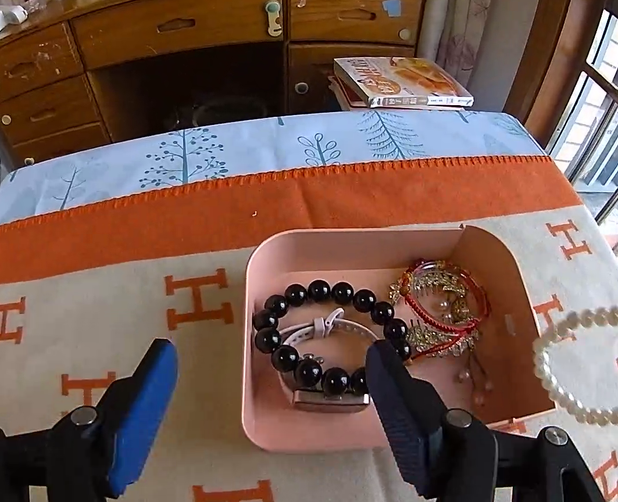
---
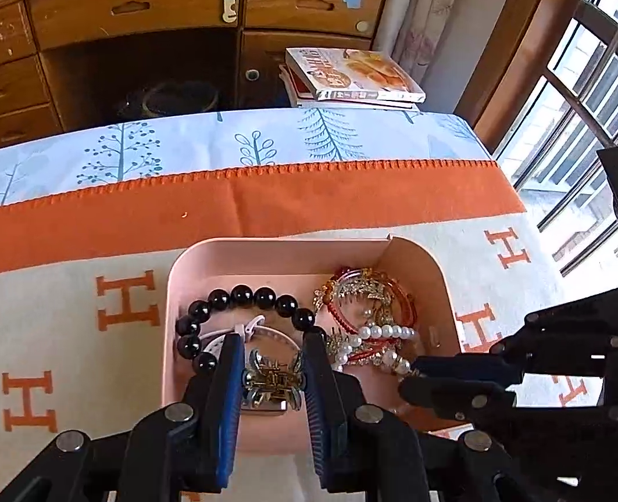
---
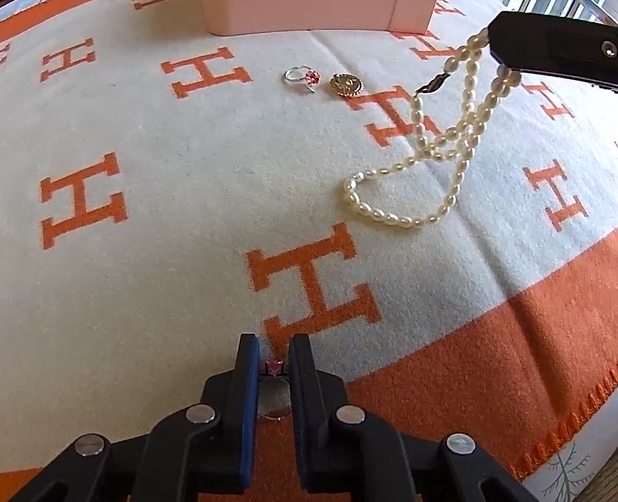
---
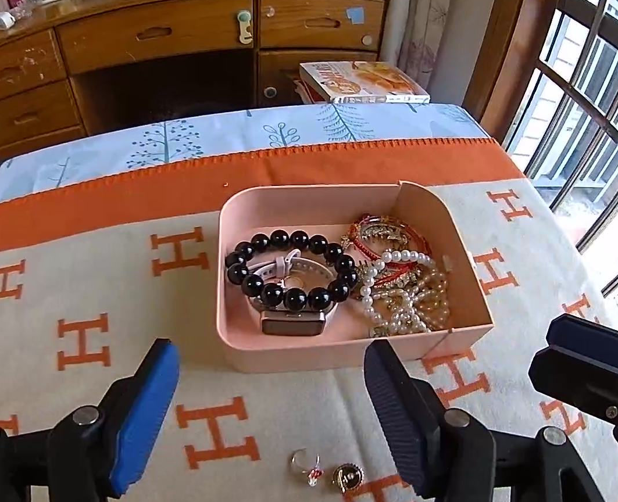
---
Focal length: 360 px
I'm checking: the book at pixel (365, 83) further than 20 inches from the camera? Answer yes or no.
yes
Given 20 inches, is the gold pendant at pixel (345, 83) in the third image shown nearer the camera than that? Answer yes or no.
yes
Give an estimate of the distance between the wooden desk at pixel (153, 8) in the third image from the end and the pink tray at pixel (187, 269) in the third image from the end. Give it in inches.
about 28.0 inches
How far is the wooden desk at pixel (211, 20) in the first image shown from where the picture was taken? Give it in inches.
about 25.9 inches
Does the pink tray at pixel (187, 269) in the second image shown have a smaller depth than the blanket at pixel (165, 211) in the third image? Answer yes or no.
no
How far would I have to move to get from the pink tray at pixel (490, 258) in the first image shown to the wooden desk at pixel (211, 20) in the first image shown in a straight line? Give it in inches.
about 29.6 inches
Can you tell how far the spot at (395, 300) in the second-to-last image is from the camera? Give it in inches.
about 5.6 inches
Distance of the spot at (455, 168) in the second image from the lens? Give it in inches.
about 14.6 inches
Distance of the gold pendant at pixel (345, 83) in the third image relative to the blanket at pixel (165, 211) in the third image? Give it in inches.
about 5.0 inches
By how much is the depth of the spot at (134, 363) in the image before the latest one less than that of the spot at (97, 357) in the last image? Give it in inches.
3.8 inches
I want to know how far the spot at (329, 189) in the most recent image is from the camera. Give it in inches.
about 10.8 inches
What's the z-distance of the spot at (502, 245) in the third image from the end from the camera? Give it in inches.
about 12.8 inches
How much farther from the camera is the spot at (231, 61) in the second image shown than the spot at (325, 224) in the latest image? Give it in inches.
22.8 inches
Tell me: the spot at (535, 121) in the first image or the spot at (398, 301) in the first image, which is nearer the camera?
the spot at (398, 301) in the first image
